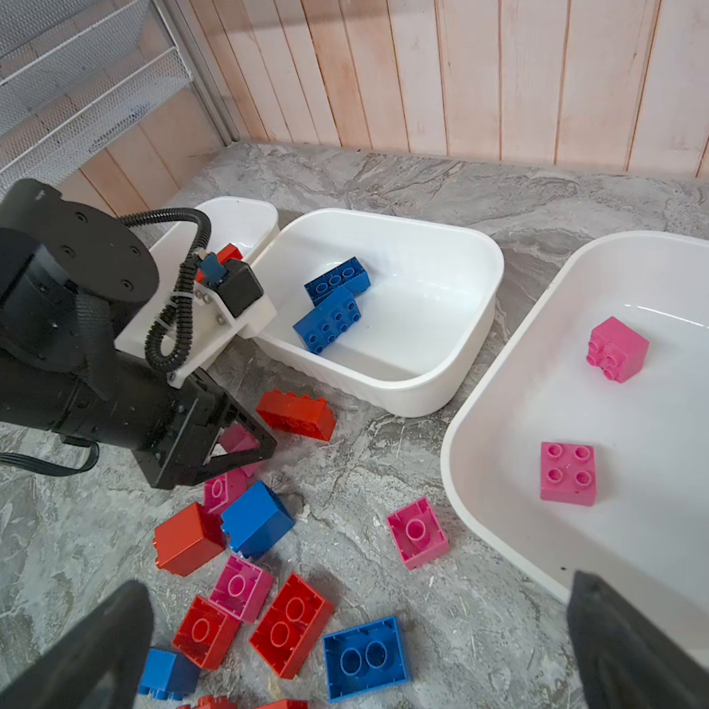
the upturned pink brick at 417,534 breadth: 3.3 cm
